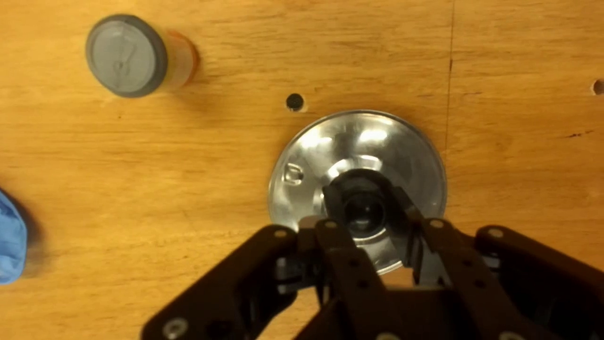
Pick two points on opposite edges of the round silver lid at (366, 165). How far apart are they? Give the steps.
Physical span ~ 8.6 cm
Edge pixels: (271, 175), (440, 159)
Span in pixels = sqrt((440 - 271)**2 + (175 - 159)**2) = 170 px
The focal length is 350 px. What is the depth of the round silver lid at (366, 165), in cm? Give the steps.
Depth = focal length * physical span / span in pixels = 350 * 8.6 / 170 = 17.7 cm
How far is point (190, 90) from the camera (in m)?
0.18
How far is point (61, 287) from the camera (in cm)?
20.5
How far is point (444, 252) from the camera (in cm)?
10.2
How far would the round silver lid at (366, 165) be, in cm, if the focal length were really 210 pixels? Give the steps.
Depth = focal length * physical span / span in pixels = 210 * 8.6 / 170 = 10.6 cm
